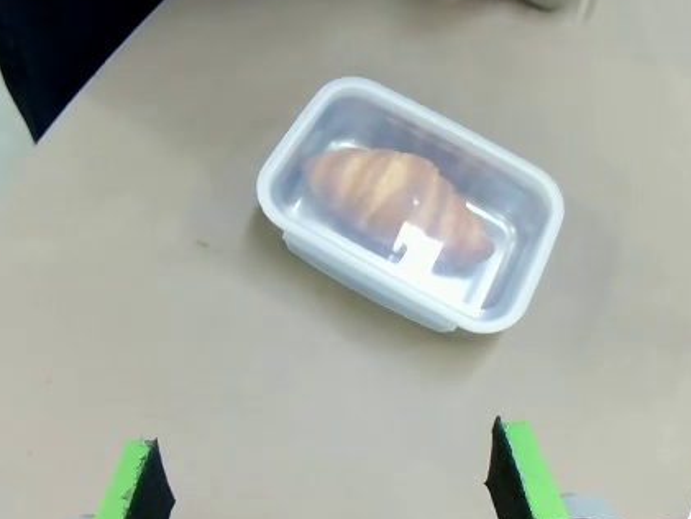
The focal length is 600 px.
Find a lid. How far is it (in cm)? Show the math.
Location: (407, 206)
Edge pixels: (283, 140), (537, 277)
Size in pixels = √((537 - 283)² + (277 - 140)²) = 289 px
Physical size ≈ 19.5 cm
Distance from the camera = focal length × physical size / size in pixels = 600 × 19.5 / 289 = 40.5 cm
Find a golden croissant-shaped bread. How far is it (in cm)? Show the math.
Location: (378, 189)
Edge pixels: (306, 173), (482, 225)
Size in pixels = √((482 - 306)² + (225 - 173)²) = 184 px
Physical size ≈ 13.2 cm
Distance from the camera = focal length × physical size / size in pixels = 600 × 13.2 / 184 = 43.0 cm
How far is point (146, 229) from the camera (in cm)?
42.5
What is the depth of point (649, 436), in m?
0.40
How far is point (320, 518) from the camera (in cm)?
36.2
